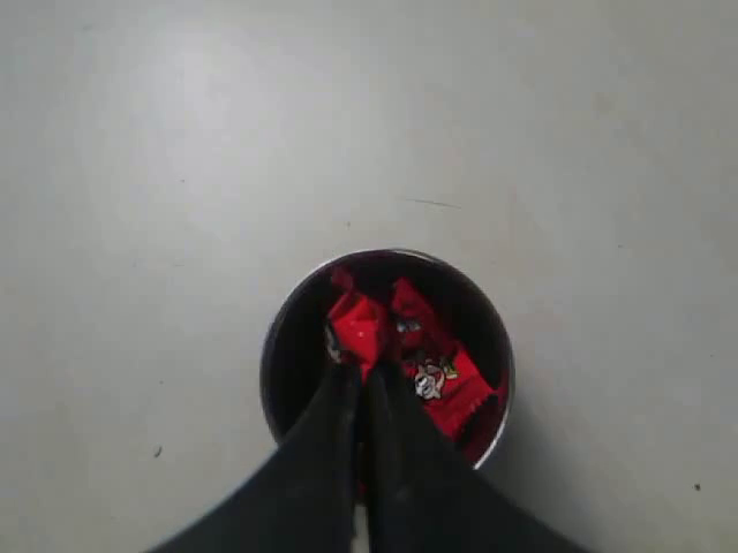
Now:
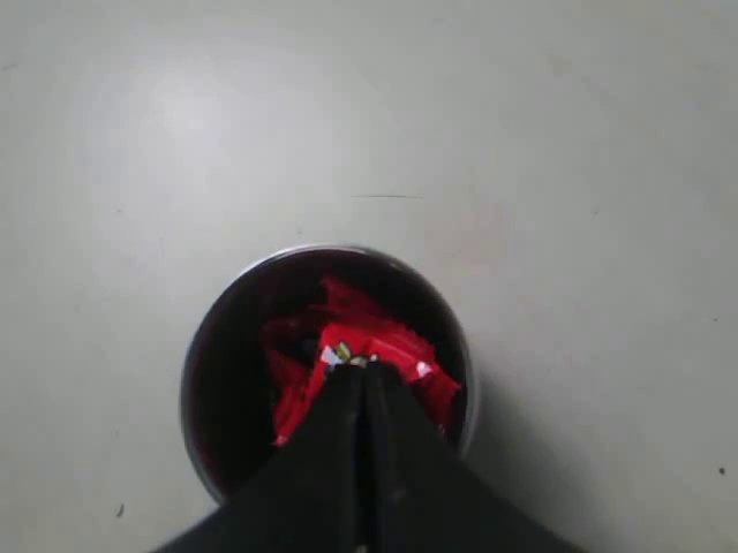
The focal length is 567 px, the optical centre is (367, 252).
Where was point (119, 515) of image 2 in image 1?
[157, 455]
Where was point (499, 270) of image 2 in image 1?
[526, 285]
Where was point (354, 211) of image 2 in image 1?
[400, 213]
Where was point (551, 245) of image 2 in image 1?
[575, 270]
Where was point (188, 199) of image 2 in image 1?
[248, 180]
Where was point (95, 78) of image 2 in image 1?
[170, 52]
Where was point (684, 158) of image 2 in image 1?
[704, 208]
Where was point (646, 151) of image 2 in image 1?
[671, 197]
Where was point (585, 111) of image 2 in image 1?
[622, 152]
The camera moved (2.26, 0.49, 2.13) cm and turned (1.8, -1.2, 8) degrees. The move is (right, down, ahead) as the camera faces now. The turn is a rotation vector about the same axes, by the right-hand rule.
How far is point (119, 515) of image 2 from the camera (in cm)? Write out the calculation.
In image 1: (157, 455)
Lens distortion: small
Corrected for the turn = (157, 455) rotated by (-1.8, 1.2, -8) degrees = (199, 501)
Parallax in x = 199 − 119 = 80 px
Pixels from centre = 199 − 367 = -168 px
Depth = (focal length × move right − pixels from centre × move ahead) / parallax = (567 × 2.26 − (-168) × 2.13) / 80 = (1281.42 − (-357.84)) / 80 = 1639.26 / 80 = 20.5 cm
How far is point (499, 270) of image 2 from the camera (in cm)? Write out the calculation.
In image 1: (526, 285)
Lens distortion: small
Corrected for the turn = (526, 285) rotated by (-1.8, 1.2, -8) degrees = (543, 280)
Parallax in x = 543 − 499 = 44 px
Pixels from centre = 543 − 367 = 176 px
Depth = (focal length × move right − pixels from centre × move ahead) / parallax = (567 × 2.26 − 176 × 2.13) / 44 = (1281.42 − 374.88) / 44 = 906.54 / 44 = 20.6 cm
